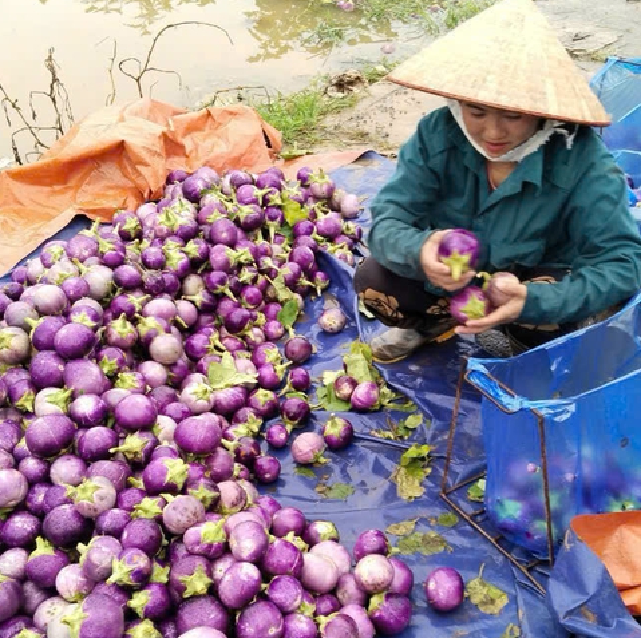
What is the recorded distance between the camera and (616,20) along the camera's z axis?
5.99 m

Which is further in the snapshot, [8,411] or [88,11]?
[88,11]

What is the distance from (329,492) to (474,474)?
466 mm

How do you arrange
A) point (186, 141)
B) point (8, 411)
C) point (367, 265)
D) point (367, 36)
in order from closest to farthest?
point (8, 411) → point (367, 265) → point (186, 141) → point (367, 36)

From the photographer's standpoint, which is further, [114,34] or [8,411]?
[114,34]

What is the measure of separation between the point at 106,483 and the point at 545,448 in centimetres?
114

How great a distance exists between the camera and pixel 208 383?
2702mm

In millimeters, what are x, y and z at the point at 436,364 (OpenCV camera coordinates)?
(433, 169, 2910)

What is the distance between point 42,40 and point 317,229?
4.32 metres

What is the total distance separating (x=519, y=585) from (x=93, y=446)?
1252 millimetres

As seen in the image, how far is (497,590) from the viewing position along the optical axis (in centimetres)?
210

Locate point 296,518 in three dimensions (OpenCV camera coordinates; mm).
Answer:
(-67, 552, 2157)

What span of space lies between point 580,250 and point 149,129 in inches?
97.2

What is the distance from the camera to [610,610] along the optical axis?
5.90 feet

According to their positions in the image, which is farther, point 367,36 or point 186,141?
point 367,36

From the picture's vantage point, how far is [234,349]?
2.90 metres

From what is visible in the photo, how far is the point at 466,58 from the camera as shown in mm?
2116

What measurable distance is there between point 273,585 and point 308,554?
0.18 m

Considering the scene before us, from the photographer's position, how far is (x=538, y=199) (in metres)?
2.30

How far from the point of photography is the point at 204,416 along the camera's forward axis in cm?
235

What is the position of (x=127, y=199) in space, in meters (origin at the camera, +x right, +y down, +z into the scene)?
(-0.91, -0.56, 3.83)

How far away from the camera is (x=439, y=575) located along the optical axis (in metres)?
2.08

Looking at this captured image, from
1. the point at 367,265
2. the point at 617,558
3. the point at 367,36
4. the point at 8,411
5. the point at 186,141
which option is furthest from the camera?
the point at 367,36
